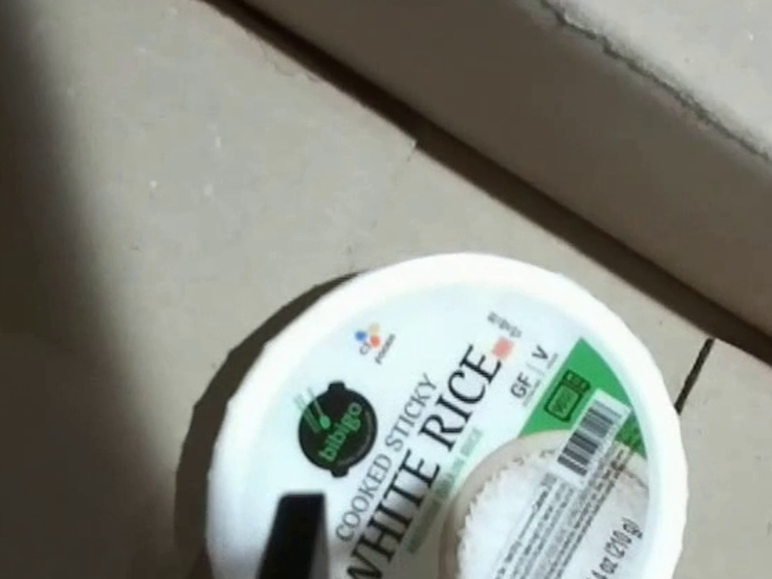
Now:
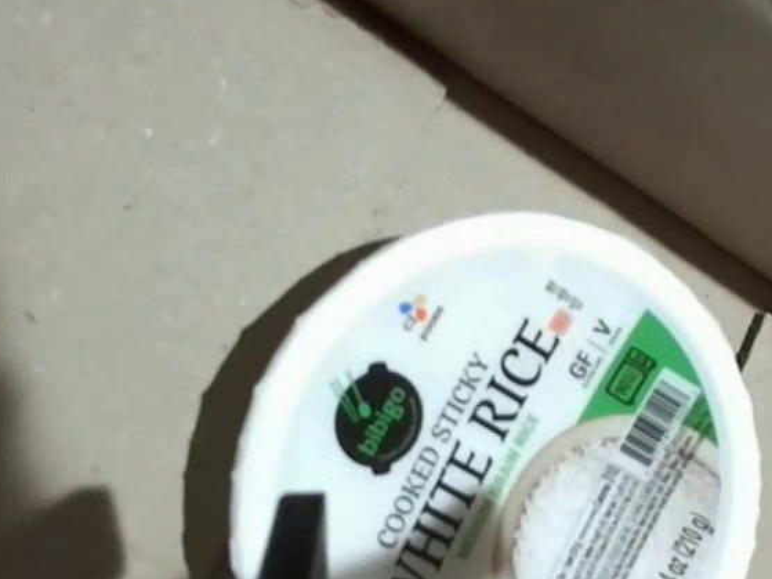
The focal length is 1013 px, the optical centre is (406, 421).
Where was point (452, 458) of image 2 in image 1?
[403, 464]
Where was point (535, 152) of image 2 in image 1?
[496, 196]
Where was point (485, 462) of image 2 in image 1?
[433, 468]
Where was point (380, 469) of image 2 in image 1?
[339, 472]
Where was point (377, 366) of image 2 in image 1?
[336, 385]
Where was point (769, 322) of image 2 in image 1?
[718, 347]
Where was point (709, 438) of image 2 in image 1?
[638, 453]
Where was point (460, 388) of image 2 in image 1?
[411, 405]
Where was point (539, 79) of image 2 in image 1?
[492, 135]
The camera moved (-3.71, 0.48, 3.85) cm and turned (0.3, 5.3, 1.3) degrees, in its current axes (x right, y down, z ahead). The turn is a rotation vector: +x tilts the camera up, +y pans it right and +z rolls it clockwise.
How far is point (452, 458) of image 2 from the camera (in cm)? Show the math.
In image 1: (403, 464)
Lens distortion: small
With the camera's turn undone = (403, 464) rotated by (-0.3, -5.3, -1.3) degrees = (310, 471)
Parallax in x = 310 - 452 = -142 px
Pixels from centre = 310 - 406 = -96 px
Depth = (focal length * move right - pixels from centre * move ahead) / parallax = (1013 * (-3.71) - (-96) * 3.85) / (-142) = (-3758.23 - (-369.6)) / (-142) = -3388.63 / (-142) = 23.9 cm
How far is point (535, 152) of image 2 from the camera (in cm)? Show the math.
In image 1: (496, 196)
Lens distortion: small
With the camera's turn undone = (496, 196) rotated by (-0.3, -5.3, -1.3) degrees = (397, 201)
Parallax in x = 397 - 535 = -138 px
Pixels from centre = 397 - 406 = -9 px
Depth = (focal length * move right - pixels from centre * move ahead) / parallax = (1013 * (-3.71) - (-9) * 3.85) / (-138) = (-3758.23 - (-34.65)) / (-138) = -3723.58 / (-138) = 27.0 cm
